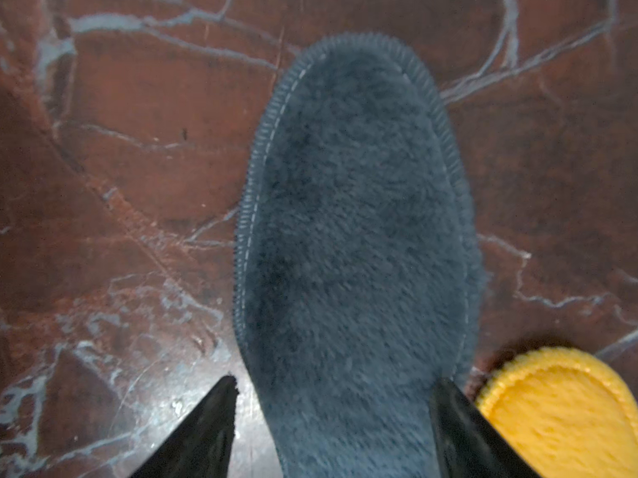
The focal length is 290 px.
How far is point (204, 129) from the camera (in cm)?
9.2
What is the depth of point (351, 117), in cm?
8.8
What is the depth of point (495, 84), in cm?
8.9
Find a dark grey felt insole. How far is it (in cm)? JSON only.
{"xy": [357, 217], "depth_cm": 9.4}
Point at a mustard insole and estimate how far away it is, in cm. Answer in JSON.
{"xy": [563, 409], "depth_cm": 10.1}
